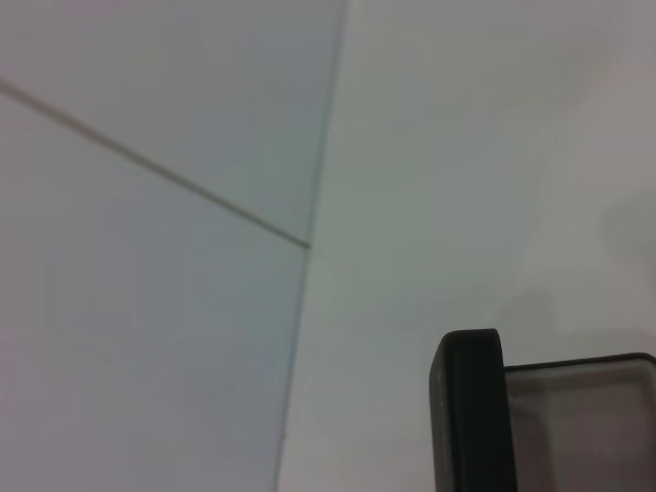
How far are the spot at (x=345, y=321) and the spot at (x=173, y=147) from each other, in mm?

151 mm

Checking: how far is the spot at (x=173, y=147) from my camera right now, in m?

0.387 m

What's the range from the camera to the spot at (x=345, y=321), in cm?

38.2 cm

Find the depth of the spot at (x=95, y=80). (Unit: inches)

14.3 in

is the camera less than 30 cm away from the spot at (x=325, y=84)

No

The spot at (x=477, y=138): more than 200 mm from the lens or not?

Yes

